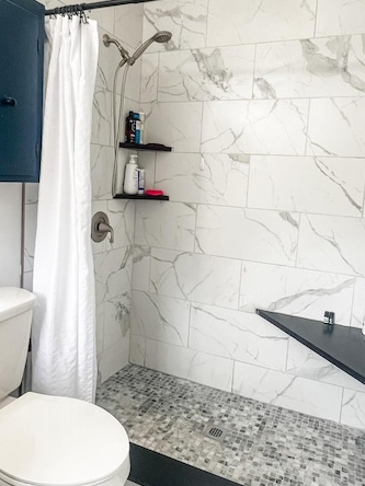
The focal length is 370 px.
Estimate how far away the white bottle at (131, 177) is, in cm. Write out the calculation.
Opposite edges: (131, 154), (130, 195)
Real size ~ 24.1 cm
Apparent size = sqrt((131 - 130)**2 + (195 - 154)**2) = 41 px
Depth = focal length * real size / apparent size = 370 * 24.1 / 41 = 217.5 cm
